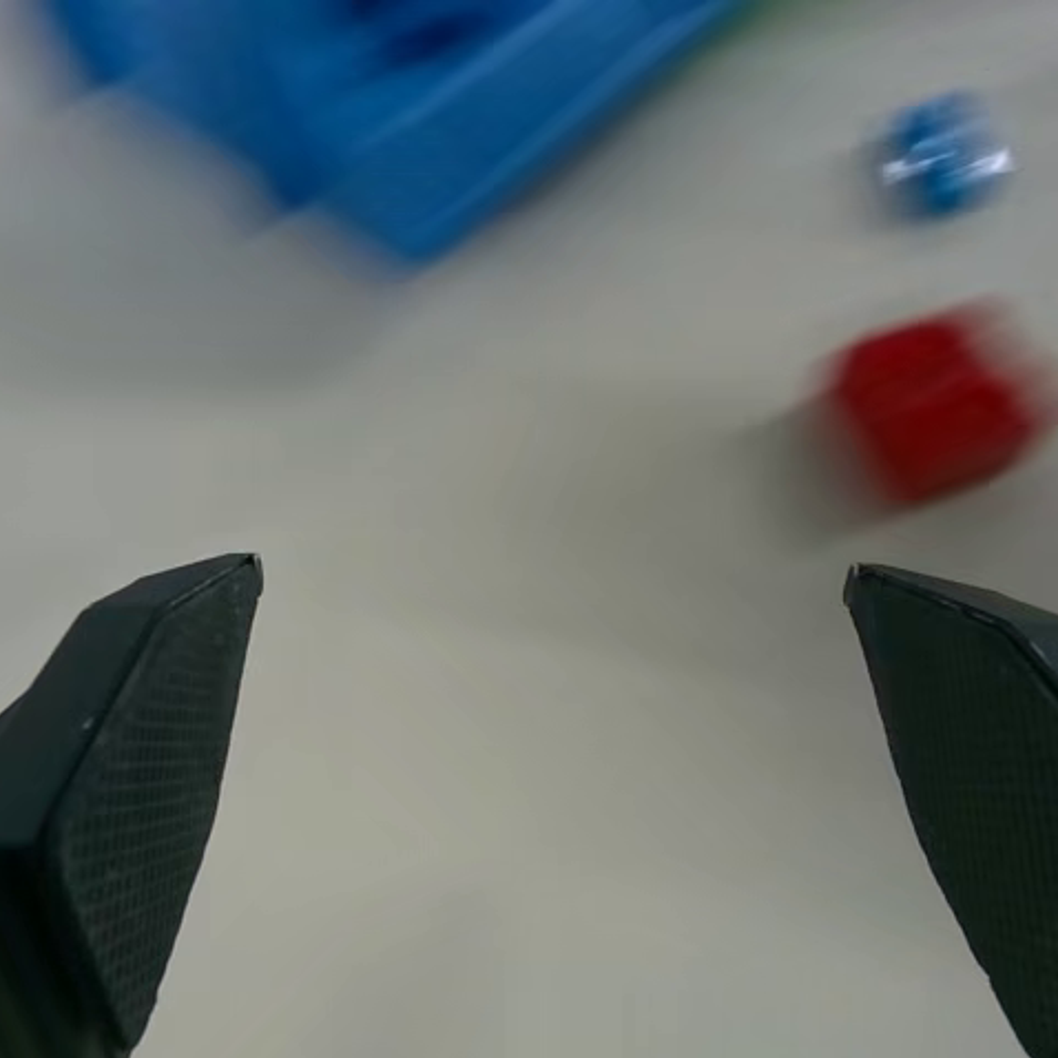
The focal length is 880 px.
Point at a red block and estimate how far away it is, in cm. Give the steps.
Location: (939, 397)
Opposite edges: (912, 324), (972, 484)
Size in the image = sqrt((972 - 912)**2 + (484 - 324)**2) = 171 px
Real size ~ 3.6 cm
Depth = focal length * real size / size in the image = 880 * 3.6 / 171 = 18.5 cm
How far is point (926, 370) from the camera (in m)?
0.18
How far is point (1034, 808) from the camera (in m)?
0.07
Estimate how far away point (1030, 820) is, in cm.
6.9
